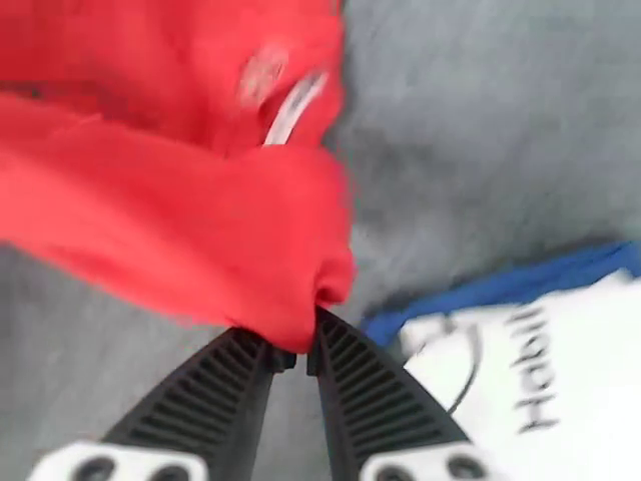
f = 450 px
Which of pixel x=552, y=174 and pixel x=274, y=75 is at the front, depth-wise?
pixel x=274, y=75
Tell me whether pixel x=627, y=239 is closer to the camera than pixel x=287, y=315. Return a boolean.
false
Where along the depth axis is pixel x=382, y=71, counting from the camera? In inches, please.
9.6
From where this photo was taken, how far away is pixel x=388, y=17? In inches, please.
9.4
Find the depth of pixel x=576, y=72. In inches, please.
9.9
